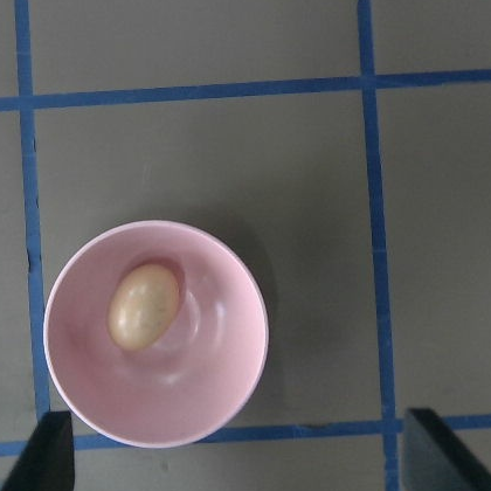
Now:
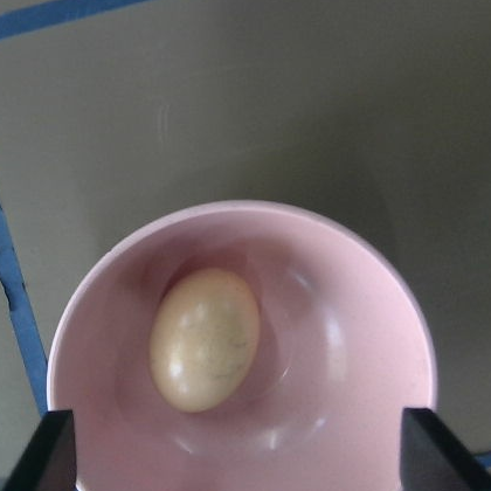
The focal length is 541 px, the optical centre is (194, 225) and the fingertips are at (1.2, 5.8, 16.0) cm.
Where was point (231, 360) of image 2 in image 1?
[154, 318]
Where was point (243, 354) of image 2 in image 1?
[163, 316]
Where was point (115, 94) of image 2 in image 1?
[121, 151]
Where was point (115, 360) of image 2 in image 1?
[87, 310]
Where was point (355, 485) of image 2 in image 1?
[211, 409]
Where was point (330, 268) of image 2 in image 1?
[225, 278]
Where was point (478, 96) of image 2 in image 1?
[337, 194]
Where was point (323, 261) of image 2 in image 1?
[222, 273]
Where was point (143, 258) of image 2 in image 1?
[116, 248]
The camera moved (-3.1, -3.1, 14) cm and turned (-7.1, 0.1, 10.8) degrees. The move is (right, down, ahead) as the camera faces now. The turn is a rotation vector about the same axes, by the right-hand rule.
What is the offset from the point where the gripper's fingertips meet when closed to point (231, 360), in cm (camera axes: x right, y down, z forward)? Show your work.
Match in image 1: (154, 318)
Lens distortion: small
Corrected for the turn = (154, 318) rotated by (7.1, -0.1, -10.8) degrees = (165, 256)
Parallax in y = 256 − 360 = -104 px
Pixels from centre = 256 − 225 = 31 px
Depth = (focal length × move down − pixels from centre × move ahead) ÷ parallax = (541 × (-3.1) − 31 × 14) ÷ (-104) = (-1677.1 − 434) ÷ (-104) = -2111.1 ÷ (-104) = 20.3 cm
Right of the camera = (x − centre x) × depth ÷ focal length = (231 − 194) × 20.3 ÷ 541 = 1.4 cm
Down from the camera = (y − centre y) × depth ÷ focal length = (360 − 225) × 20.3 ÷ 541 = 5.1 cm
From the fingertips = (right, down, depth) − fingertips = (1.4, 5.1, 20.3) − (1.2, 5.8, 16.0) = (0.2, -0.7, 4.3) cm
Is that point where the fingertips would close? no
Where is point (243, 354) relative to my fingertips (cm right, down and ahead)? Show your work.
Match in image 1: (163, 316)
Lens distortion: small
Corrected for the turn = (163, 316) rotated by (7.1, -0.1, -10.8) degrees = (174, 253)
Parallax in y = 253 − 354 = -101 px
Pixels from centre = 253 − 225 = 28 px
Depth = (focal length × move down − pixels from centre × move ahead) ÷ parallax = (541 × (-3.1) − 28 × 14) ÷ (-101) = (-1677.1 − 392) ÷ (-101) = -2069.1 ÷ (-101) = 20.5 cm
Right of the camera = (x − centre x) × depth ÷ focal length = (243 − 194) × 20.5 ÷ 541 = 1.9 cm
Down from the camera = (y − centre y) × depth ÷ focal length = (354 − 225) × 20.5 ÷ 541 = 4.9 cm
From the fingertips = (right, down, depth) − fingertips = (1.9, 4.9, 20.5) − (1.2, 5.8, 16.0) = (0.7, -0.9, 4.5) cm
Is that point where the fingertips would close? no
